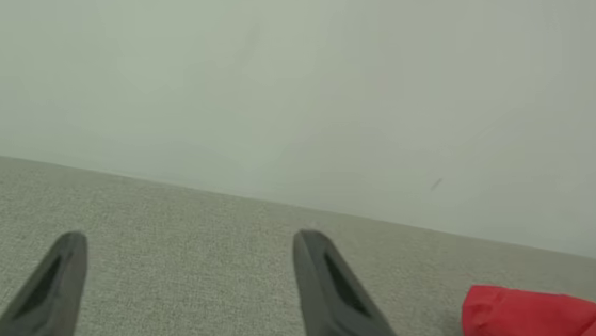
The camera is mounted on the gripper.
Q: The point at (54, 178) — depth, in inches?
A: The depth of the point at (54, 178) is 16.1 in.
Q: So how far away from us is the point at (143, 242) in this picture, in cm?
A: From where the picture was taken, the point at (143, 242) is about 34.0 cm away.
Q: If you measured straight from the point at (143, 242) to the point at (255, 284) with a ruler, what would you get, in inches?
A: Measured point to point, the point at (143, 242) and the point at (255, 284) are 3.2 in apart.
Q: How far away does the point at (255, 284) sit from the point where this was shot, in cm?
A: The range from the camera to the point at (255, 284) is 32.6 cm.
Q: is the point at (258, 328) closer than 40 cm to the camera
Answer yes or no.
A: Yes.
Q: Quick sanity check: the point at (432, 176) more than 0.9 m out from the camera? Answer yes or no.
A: No.
